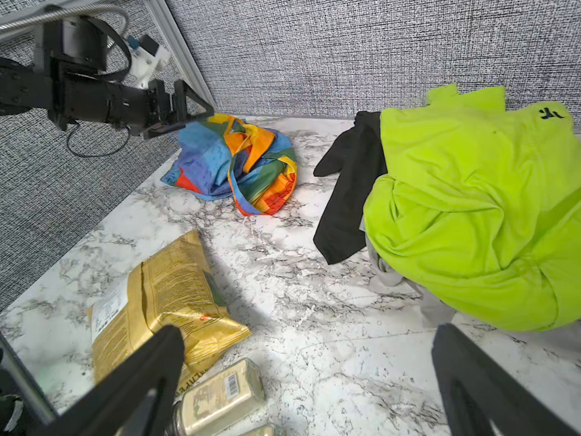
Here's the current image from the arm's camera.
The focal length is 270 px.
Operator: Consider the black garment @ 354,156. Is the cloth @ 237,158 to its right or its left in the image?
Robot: left
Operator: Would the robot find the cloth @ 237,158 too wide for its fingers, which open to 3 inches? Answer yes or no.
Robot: yes
